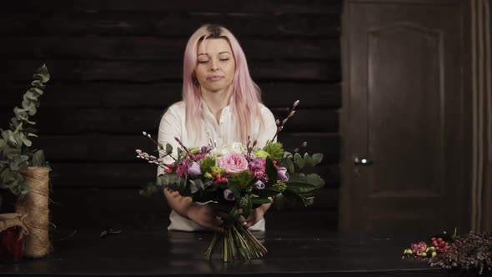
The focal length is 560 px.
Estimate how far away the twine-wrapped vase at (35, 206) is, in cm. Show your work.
Edges: (33, 166), (34, 257)
Actual size ≈ 34.4 cm
Size in the image = √((34 - 33)² + (257 - 166)²) = 91 px
Distance from the camera = focal length · actual size / size in the image = 560 · 34.4 / 91 = 211.7 cm
